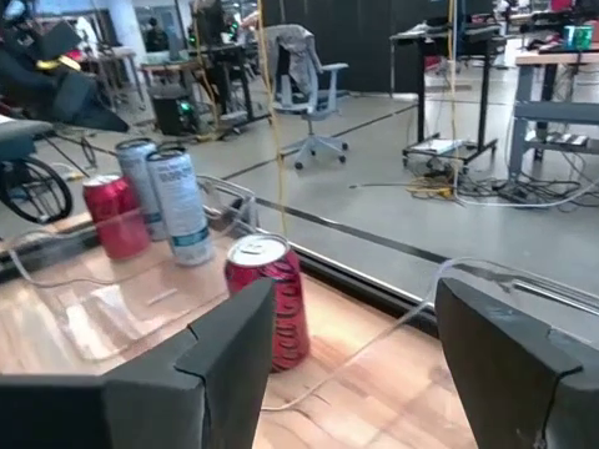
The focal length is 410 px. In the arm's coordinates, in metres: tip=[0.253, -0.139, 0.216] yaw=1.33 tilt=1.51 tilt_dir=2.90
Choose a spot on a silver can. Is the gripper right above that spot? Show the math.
Silver can: at (171, 172)
Spot straight below the gripper: below the picture
Offset right in the picture ≈ -0.202 m
Offset up in the picture ≈ 0.397 m
Picture right, in the arm's axes = (cos(yaw), sin(yaw)) = (cos(1.33), sin(1.33)) = (0.238, 0.971)
Picture up, in the arm's axes = (-sin(yaw), cos(yaw)) = (-0.971, 0.238)
Move = offset right × picture right + offset up × picture up = -0.202 × (0.238, 0.971) + 0.397 × (-0.971, 0.238) = (-0.434, -0.102) m
New position = tip + move = (0.253, -0.139) + (-0.434, -0.102) = (-0.181, -0.241) m
Distance to move = √((-0.434)² + (-0.102)²) = 0.446 m
Lined up (within 0.02 m)? 0.446 ≥ 0.02, so no
